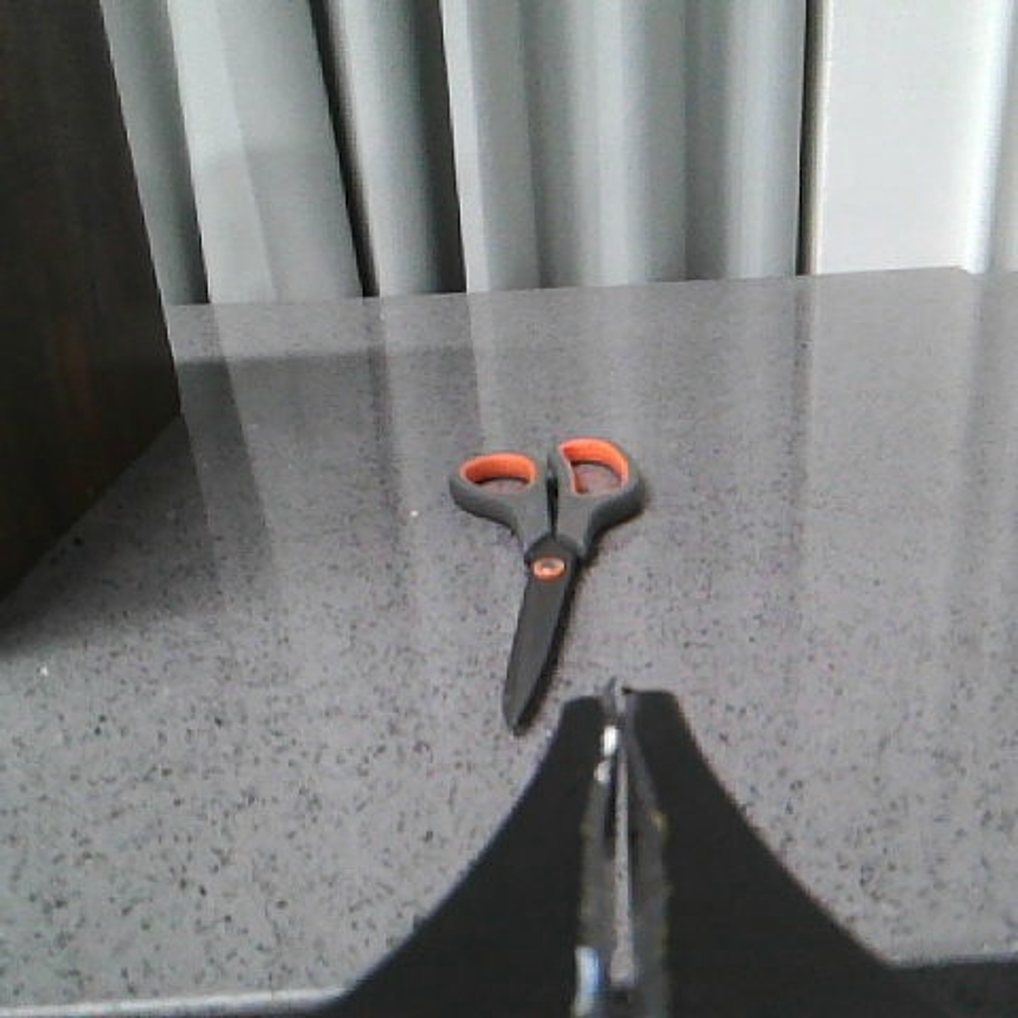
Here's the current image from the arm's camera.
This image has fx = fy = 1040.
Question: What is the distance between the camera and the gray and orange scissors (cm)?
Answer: about 40.5 cm

